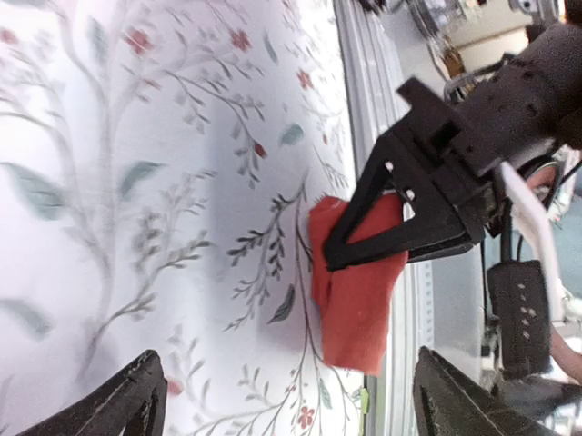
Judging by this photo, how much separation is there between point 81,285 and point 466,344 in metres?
0.583

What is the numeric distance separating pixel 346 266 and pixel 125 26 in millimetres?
171

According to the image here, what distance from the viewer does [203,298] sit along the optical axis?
135 millimetres

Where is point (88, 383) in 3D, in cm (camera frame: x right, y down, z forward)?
(-7.6, 6.5, 8.9)

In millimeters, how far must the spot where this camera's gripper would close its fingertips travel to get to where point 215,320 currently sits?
56

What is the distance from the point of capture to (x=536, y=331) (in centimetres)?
9.1

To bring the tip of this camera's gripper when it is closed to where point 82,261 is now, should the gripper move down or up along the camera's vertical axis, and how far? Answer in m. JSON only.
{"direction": "up", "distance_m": 0.034}

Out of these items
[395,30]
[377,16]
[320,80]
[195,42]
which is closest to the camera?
[195,42]

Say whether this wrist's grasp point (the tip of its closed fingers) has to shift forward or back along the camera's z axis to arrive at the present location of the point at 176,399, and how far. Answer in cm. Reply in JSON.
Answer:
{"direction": "forward", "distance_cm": 2.0}

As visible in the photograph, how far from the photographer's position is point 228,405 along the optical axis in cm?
13.2

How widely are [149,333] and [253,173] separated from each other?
0.099 m

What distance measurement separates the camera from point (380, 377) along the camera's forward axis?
24.6 centimetres

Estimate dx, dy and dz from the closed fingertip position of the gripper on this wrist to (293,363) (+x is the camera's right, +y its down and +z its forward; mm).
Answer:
(2, 36, 73)

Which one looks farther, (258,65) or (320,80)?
(320,80)

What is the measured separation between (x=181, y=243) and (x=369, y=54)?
326 mm

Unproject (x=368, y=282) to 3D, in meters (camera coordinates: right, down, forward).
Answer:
(0.041, 0.036, 0.154)

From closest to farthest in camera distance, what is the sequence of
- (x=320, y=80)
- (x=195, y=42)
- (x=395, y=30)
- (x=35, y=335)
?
(x=35, y=335), (x=195, y=42), (x=320, y=80), (x=395, y=30)

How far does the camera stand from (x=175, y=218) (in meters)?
0.132

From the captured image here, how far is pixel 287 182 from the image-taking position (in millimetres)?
189

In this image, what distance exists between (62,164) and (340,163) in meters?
0.192

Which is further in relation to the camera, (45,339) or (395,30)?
(395,30)

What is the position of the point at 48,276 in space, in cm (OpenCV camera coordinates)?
(-8.7, 2.3, 8.8)

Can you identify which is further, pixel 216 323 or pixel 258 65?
pixel 258 65

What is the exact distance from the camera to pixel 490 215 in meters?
0.129

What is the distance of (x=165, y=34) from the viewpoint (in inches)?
5.46

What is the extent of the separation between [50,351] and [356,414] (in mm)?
212

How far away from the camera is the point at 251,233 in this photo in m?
0.162
